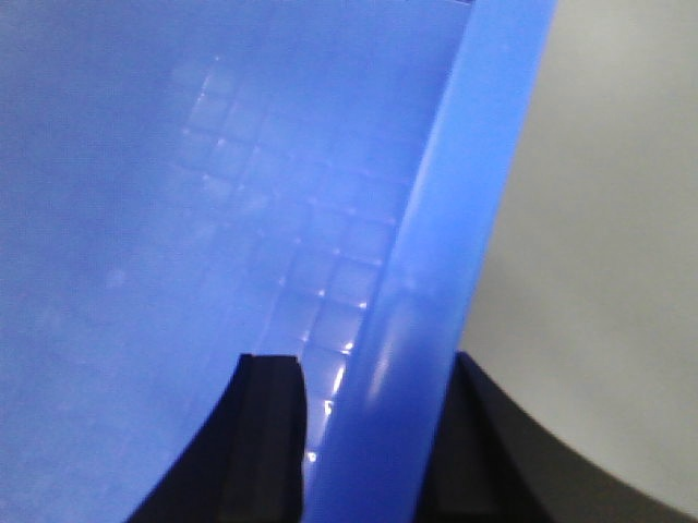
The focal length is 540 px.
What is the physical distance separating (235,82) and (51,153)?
0.10m

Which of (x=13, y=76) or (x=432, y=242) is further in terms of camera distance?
(x=13, y=76)

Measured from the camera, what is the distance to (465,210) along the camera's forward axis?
0.10 meters

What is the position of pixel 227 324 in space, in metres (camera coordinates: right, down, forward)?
(-0.056, 0.037, 0.248)

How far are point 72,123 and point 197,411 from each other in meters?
0.16

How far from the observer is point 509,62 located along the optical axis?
10.5cm

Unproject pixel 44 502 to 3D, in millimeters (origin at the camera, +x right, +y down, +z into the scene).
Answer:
(-130, 111, 231)

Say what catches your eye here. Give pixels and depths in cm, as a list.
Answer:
- blue bin (164,195): 26.6 cm

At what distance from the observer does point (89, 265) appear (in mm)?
259

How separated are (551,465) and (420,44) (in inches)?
9.27

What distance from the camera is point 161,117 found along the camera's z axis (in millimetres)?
275

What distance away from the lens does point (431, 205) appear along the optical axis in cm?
9.8

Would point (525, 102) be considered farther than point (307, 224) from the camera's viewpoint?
No

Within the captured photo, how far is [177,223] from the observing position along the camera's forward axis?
263mm

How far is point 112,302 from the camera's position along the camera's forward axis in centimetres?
25.4

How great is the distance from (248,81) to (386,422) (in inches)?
9.00

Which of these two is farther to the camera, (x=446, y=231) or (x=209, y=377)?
(x=209, y=377)

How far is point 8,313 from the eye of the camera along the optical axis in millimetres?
248
